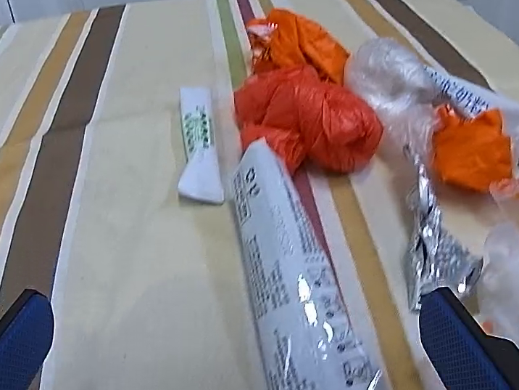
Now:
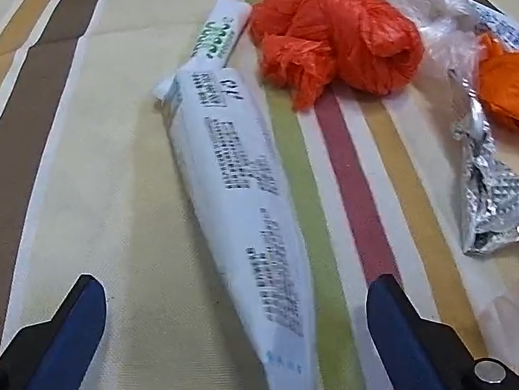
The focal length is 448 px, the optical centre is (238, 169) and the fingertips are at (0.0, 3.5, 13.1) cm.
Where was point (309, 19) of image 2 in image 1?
[280, 110]
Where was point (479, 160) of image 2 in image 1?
[425, 230]
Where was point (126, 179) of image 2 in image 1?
[132, 260]
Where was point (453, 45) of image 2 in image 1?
[410, 120]
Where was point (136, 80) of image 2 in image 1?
[138, 167]
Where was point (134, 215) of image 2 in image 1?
[139, 290]
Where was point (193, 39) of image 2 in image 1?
[184, 128]
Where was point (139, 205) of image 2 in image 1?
[143, 282]
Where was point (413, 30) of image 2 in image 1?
[368, 117]
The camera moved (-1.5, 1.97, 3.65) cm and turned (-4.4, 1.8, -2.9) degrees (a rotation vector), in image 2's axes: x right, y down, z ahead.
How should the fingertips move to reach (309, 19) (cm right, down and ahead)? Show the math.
Match in image 1: (280, 110)
Lens distortion: too large to triangulate
Estimated depth ≈ 18.9 cm
Right of the camera ≈ 3.1 cm
Down from the camera ≈ -6.6 cm
From the fingertips = (right, down, depth) − fingertips = (3.1, -6.6, 18.9) − (0.0, 3.5, 13.1) = (3.1, -10.1, 5.8) cm
Between the fingers? no
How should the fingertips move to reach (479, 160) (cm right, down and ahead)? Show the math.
Match in image 1: (425, 230)
Lens distortion: too large to triangulate
Estimated depth ≈ 14.8 cm
Right of the camera ≈ 8.9 cm
Down from the camera ≈ -0.3 cm
From the fingertips = (right, down, depth) − fingertips = (8.9, -0.3, 14.8) − (0.0, 3.5, 13.1) = (8.9, -3.8, 1.7) cm
Between the fingers? no
